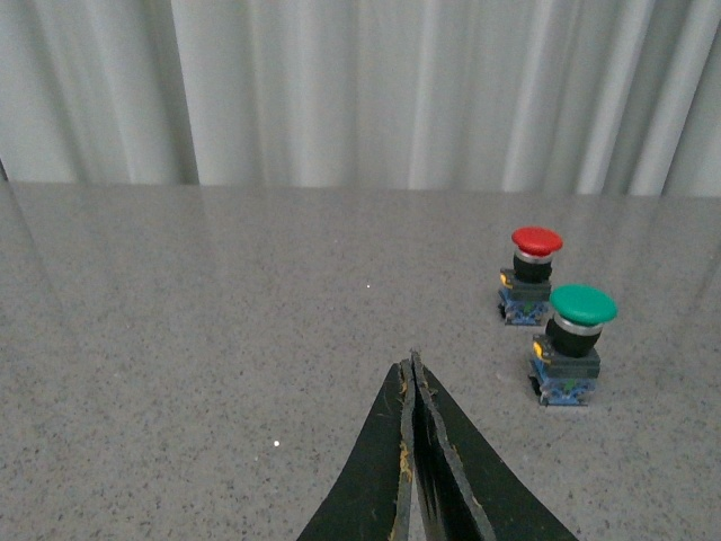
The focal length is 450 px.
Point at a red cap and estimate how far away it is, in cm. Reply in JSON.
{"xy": [534, 241], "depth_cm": 34.3}
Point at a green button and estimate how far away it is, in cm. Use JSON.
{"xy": [584, 304], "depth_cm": 26.5}
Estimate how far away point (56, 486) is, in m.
0.242
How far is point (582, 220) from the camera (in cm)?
58.1
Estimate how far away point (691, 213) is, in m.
0.605
